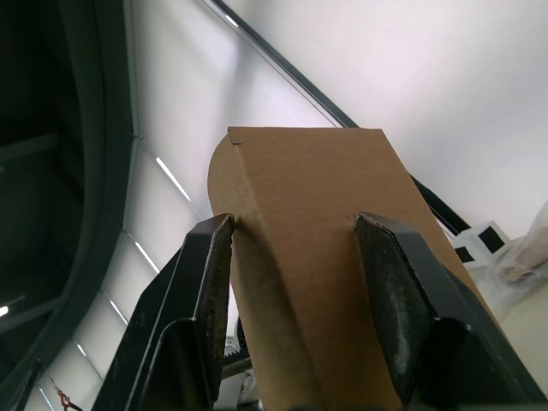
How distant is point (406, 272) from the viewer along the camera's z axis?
6.8cm

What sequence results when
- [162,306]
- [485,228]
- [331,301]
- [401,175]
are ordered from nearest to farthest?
[162,306] → [331,301] → [401,175] → [485,228]

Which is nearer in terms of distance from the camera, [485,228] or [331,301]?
[331,301]

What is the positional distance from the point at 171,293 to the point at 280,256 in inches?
1.32

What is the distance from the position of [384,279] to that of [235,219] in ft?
0.161

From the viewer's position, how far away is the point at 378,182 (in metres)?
0.118

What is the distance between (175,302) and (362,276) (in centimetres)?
5.4

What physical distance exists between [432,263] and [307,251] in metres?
0.034

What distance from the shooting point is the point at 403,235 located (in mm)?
75

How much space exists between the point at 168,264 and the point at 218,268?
12 mm

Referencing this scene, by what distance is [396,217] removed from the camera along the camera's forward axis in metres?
0.113

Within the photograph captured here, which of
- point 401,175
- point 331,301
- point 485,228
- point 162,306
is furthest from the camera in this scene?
point 485,228

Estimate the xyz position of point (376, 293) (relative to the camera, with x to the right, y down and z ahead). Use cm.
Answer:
(2.6, 2.2, 8.4)

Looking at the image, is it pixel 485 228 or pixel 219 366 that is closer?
pixel 219 366

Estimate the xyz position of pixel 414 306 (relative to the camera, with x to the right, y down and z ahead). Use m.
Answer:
(0.028, 0.020, 0.064)

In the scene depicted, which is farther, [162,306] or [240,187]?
[240,187]

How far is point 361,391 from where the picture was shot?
0.076 metres

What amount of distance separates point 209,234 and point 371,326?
48 mm

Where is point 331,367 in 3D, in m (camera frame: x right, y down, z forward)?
(0.014, 0.038, 0.077)

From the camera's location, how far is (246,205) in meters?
0.101

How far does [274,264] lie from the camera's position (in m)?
0.089

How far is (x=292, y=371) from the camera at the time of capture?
0.270 feet

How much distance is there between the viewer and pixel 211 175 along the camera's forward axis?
128 mm
